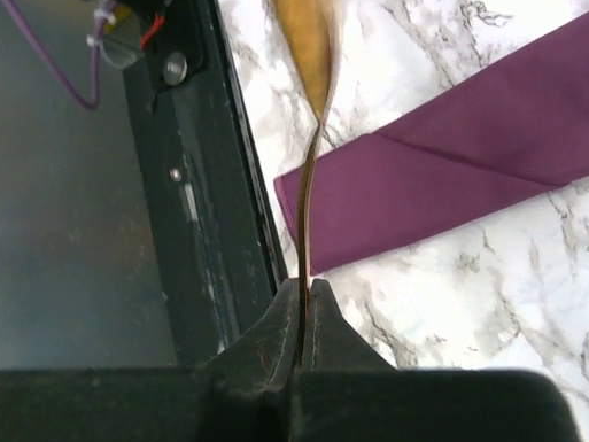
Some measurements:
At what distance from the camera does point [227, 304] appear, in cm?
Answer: About 40.7 cm
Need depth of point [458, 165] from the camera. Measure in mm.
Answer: About 280 mm
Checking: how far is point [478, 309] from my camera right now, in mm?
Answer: About 291 mm
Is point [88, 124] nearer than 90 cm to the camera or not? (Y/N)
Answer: Y
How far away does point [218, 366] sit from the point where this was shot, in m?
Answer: About 0.080 m
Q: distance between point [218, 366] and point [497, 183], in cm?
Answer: About 23.9 cm
